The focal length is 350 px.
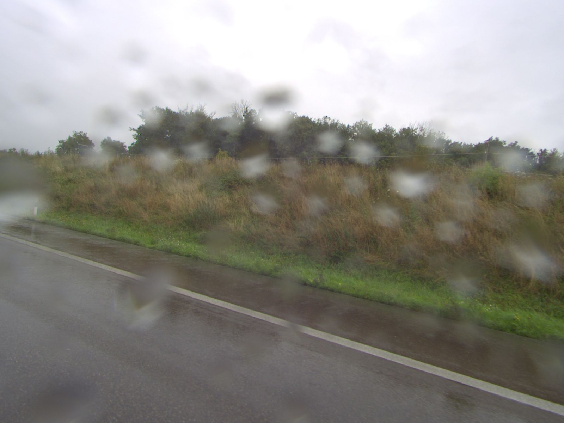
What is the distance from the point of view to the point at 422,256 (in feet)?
37.0

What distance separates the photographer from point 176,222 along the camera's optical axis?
55.8 feet

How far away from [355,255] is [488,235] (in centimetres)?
400

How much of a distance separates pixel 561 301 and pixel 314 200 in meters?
8.44

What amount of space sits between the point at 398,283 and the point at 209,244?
24.7 feet

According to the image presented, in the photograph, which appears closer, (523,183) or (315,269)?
(315,269)

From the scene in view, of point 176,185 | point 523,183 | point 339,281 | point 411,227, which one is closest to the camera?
point 339,281

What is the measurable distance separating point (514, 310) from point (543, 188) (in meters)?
7.37

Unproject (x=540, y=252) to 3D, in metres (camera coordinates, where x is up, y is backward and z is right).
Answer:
(-1.19, -10.63, 7.85)

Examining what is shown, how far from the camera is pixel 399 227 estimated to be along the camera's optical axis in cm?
1242

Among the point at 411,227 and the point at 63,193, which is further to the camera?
the point at 63,193

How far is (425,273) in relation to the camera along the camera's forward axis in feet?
35.3

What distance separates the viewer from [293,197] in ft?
53.8

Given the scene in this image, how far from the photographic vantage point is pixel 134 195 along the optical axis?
20.9 m

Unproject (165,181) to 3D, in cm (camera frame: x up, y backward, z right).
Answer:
(177, -2107, -707)

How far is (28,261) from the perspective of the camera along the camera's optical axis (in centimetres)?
716

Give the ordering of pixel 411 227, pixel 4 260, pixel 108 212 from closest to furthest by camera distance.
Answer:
pixel 4 260 < pixel 411 227 < pixel 108 212

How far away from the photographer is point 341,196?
48.0 ft

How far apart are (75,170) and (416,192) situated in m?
26.6

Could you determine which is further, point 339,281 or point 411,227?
point 411,227

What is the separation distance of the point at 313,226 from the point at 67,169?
2419 centimetres

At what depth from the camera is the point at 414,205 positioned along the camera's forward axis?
13.2 meters

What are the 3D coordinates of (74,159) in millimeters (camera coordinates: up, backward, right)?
(4216, -29038, -17342)
